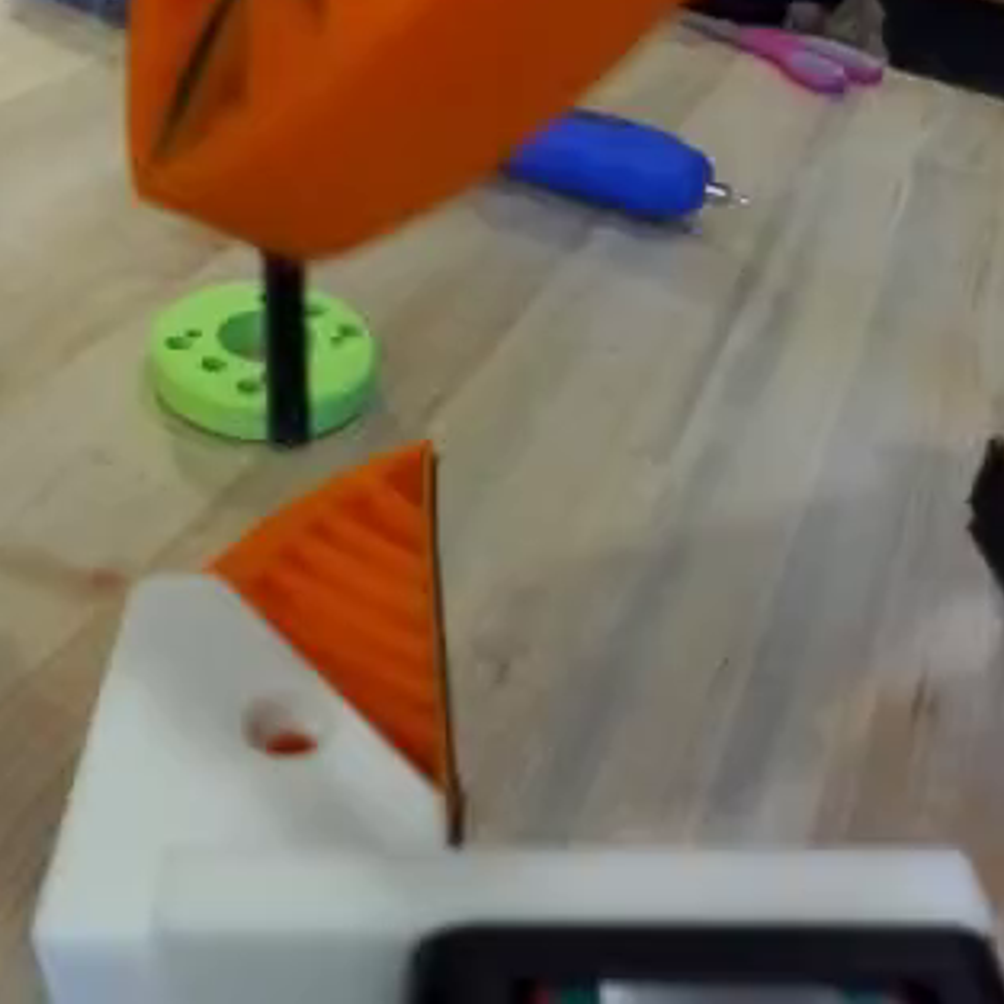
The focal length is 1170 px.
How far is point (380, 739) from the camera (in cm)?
15.4
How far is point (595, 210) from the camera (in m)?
0.638
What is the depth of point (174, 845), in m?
0.135
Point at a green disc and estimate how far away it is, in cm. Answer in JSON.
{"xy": [206, 364], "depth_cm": 44.8}
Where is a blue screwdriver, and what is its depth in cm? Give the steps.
Position in the image: (607, 158)
Edges: (616, 208), (641, 122)
Span in pixels = √((641 - 616)² + (208 - 122)²) = 90 px
Real span ≈ 4.6 cm
Distance from the camera = focal length · real span / span in pixels = 1170 · 4.6 / 90 = 59.8 cm
